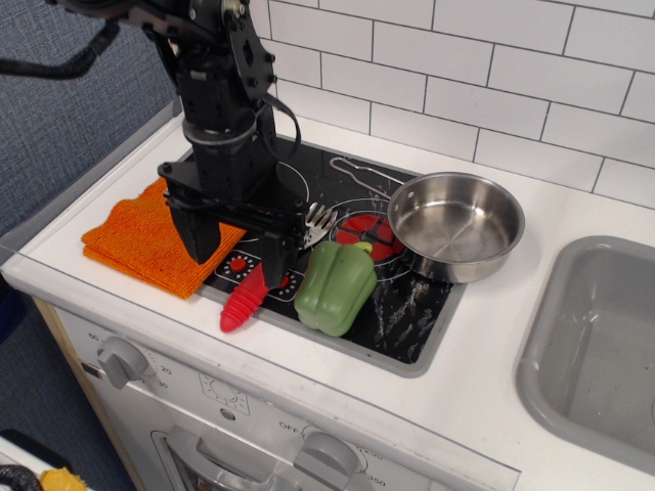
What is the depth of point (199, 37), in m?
0.287
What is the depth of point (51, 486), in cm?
26.7
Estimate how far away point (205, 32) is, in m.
0.277
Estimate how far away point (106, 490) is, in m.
0.264
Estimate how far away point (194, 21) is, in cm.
26.6
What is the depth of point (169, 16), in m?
0.257
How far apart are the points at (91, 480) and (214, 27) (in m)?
0.207
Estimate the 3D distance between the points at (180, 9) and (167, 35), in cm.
3.4
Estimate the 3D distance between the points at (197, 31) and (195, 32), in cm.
0.3
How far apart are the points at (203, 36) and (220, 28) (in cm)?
1.1
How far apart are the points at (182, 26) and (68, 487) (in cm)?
20.3
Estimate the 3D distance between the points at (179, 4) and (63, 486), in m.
0.211
